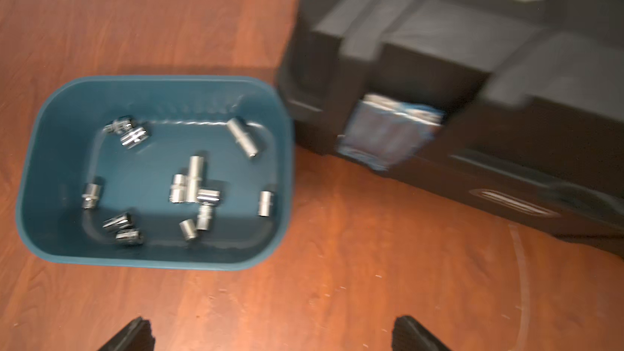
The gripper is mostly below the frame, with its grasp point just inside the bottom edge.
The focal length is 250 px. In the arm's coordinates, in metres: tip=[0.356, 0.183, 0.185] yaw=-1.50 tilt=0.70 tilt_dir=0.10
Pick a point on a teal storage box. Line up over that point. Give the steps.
Teal storage box: pixel (184, 108)
Where the gripper would land: (281, 284)
Error right in the image ≈ -0.110 m
Error up in the image ≈ 0.177 m
Image right, in the arm's axes = (cos(yaw), sin(yaw)) = (cos(-1.50), sin(-1.50)) = (0.071, -0.997)
Image up, in the arm's axes = (-sin(yaw), cos(yaw)) = (0.997, 0.071)
Move = error right × image right + error up × image up = -0.110 × (0.071, -0.997) + 0.177 × (0.997, 0.071) = (0.169, 0.122) m
New position = tip + move = (0.356, 0.183) + (0.169, 0.122) = (0.525, 0.305) m
Distance to move = √(0.169² + 0.122²) = 0.208 m
Lined up before moving (within 0.02 m)? 0.208 ≥ 0.02, so no
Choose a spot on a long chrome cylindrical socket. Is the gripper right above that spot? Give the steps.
Long chrome cylindrical socket: pixel (244, 139)
Where the gripper would land: (281, 284)
Error right in the image ≈ -0.043 m
Error up in the image ≈ 0.145 m
Image right, in the arm's axes = (cos(yaw), sin(yaw)) = (cos(-1.50), sin(-1.50)) = (0.071, -0.997)
Image up, in the arm's axes = (-sin(yaw), cos(yaw)) = (0.997, 0.071)
Move = error right × image right + error up × image up = -0.043 × (0.071, -0.997) + 0.145 × (0.997, 0.071) = (0.142, 0.053) m
New position = tip + move = (0.356, 0.183) + (0.142, 0.053) = (0.498, 0.236) m
Distance to move = √(0.142² + 0.053²) = 0.152 m
Lined up (within 0.02 m)? 0.152 ≥ 0.02, so no
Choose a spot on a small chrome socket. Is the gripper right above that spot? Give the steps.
Small chrome socket: pixel (178, 180)
Where the gripper would land: (281, 284)
Error right in the image ≈ -0.112 m
Error up in the image ≈ 0.102 m
Image right, in the arm's axes = (cos(yaw), sin(yaw)) = (cos(-1.50), sin(-1.50)) = (0.071, -0.997)
Image up, in the arm's axes = (-sin(yaw), cos(yaw)) = (0.997, 0.071)
Move = error right × image right + error up × image up = -0.112 × (0.071, -0.997) + 0.102 × (0.997, 0.071) = (0.094, 0.119) m
New position = tip + move = (0.356, 0.183) + (0.094, 0.119) = (0.450, 0.302) m
Distance to move = √(0.094² + 0.119²) = 0.152 m
Lined up (within 0.02 m)? 0.152 ≥ 0.02, so no
